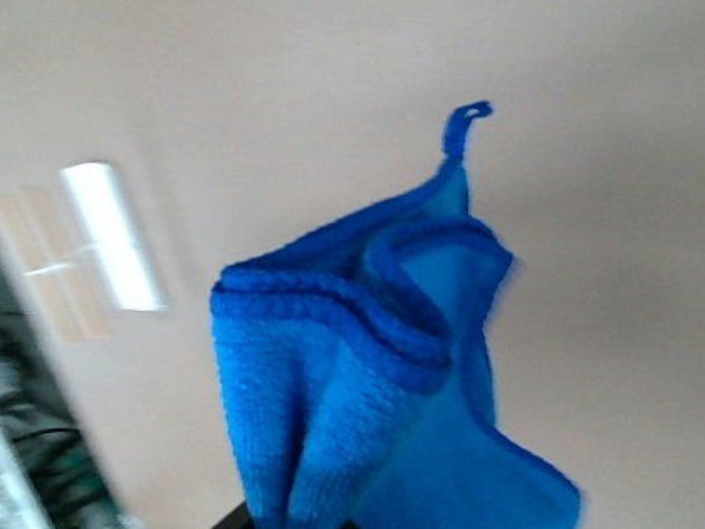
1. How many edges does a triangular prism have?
Nine edges
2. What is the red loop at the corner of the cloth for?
The loop is blue, not red, and it looks like it's for hanging the cloth up.
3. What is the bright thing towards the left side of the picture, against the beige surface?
A shiny, whitish rectangular strip
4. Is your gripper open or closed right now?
I can't tell for sure, because the gripper is almost entirely hidden at the bottom edge of the picture.
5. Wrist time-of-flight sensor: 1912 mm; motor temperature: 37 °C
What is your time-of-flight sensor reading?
1912 mm
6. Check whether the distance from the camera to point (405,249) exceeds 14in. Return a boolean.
False
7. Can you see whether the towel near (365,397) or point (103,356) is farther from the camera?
point (103,356)
